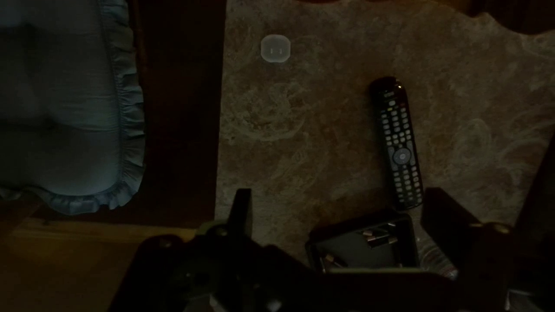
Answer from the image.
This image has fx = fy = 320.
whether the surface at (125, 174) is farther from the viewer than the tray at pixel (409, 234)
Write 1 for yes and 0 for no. 1
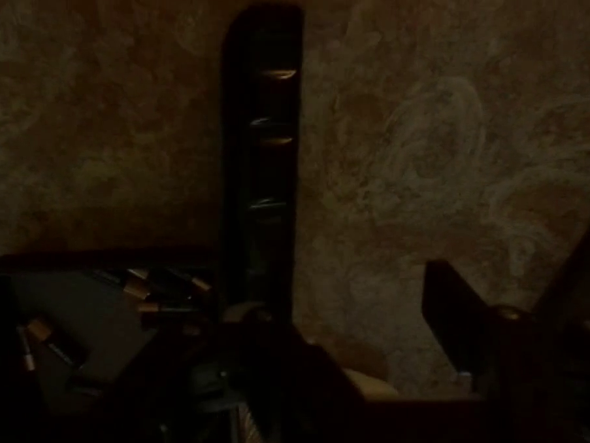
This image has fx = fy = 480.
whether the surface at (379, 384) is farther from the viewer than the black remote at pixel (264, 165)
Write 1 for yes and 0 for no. 1
